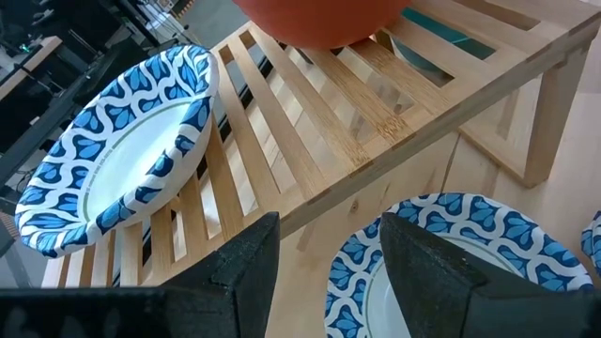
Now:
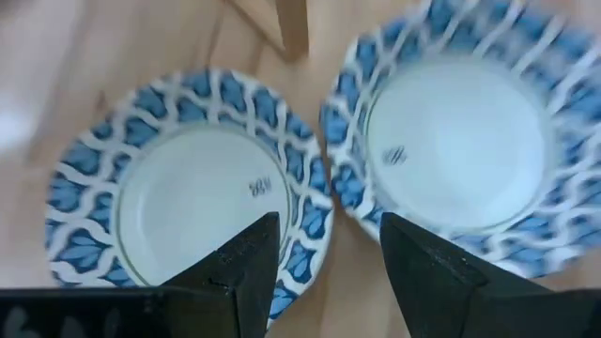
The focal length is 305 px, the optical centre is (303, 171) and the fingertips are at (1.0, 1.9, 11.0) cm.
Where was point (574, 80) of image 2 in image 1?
out of view
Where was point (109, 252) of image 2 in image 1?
[362, 330]
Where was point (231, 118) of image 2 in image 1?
[475, 234]
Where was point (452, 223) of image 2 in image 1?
out of view
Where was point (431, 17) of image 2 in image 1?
out of view
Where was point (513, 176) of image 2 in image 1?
out of view
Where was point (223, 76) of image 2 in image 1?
[475, 199]
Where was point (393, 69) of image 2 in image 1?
out of view
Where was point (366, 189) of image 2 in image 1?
out of view
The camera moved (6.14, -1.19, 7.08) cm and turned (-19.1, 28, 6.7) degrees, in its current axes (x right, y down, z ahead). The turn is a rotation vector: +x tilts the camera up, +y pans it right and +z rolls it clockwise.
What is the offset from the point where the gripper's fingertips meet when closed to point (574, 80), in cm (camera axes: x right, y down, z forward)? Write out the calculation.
Same point in image 1: out of view, so can't triangulate
Depth ≈ 20.1 cm
Right of the camera ≈ 18.1 cm
Down from the camera ≈ -6.1 cm
Offset = (right, down, depth) - fingertips = (18.1, -6.1, 20.1) - (1.0, 1.9, 11.0) = (17.1, -8.0, 9.1) cm
Is that point where the fingertips would close? no
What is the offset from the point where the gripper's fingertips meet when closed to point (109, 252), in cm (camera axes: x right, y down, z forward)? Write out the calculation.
Same point in image 1: (362, 330)
Lens distortion: small
Corrected for the turn = (362, 330) rotated by (19.1, -28, -6.7) degrees = (221, 218)
Parallax in x = 221 - 109 = 112 px
Pixels from centre = 221 - 303 = -82 px
Depth = (focal length × move right - pixels from centre × move ahead) / parallax = (305 × 6.14 - (-82) × 7.08) / 112 = (1872.7 - (-580.56)) / 112 = 2453.26 / 112 = 21.9 cm
Right of the camera ≈ -14.1 cm
Down from the camera ≈ 5.8 cm
Offset = (right, down, depth) - fingertips = (-14.1, 5.8, 21.9) - (1.0, 1.9, 11.0) = (-15.1, 3.9, 10.9) cm
Is that point where the fingertips would close? no
